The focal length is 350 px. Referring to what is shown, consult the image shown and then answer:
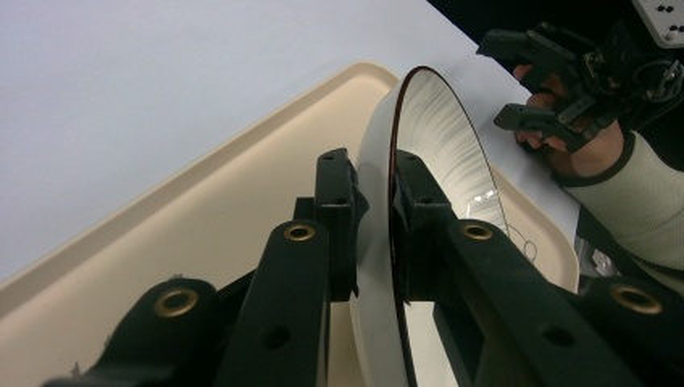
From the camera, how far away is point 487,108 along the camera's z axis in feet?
1.319

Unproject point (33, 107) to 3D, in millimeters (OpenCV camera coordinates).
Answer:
(-163, -46, 183)

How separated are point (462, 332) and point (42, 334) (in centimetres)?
16.4

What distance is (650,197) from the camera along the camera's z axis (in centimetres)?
34.2

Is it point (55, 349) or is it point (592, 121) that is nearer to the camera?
point (55, 349)

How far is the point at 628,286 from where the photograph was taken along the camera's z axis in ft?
0.206

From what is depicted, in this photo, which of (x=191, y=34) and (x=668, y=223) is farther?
(x=668, y=223)

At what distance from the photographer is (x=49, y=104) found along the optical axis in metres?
0.187

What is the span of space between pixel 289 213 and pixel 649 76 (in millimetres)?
293

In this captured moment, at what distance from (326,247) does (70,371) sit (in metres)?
0.139

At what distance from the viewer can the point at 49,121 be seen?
0.600ft

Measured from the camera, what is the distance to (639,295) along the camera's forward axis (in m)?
0.062

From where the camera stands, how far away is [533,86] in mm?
342

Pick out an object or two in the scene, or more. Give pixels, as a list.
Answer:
- plate (439, 137)

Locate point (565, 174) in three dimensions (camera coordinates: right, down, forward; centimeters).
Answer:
(24.1, -2.0, 37.6)

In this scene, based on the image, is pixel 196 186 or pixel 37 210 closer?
pixel 37 210

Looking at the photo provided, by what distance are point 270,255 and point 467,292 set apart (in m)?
0.038

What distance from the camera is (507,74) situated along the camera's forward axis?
0.467 m
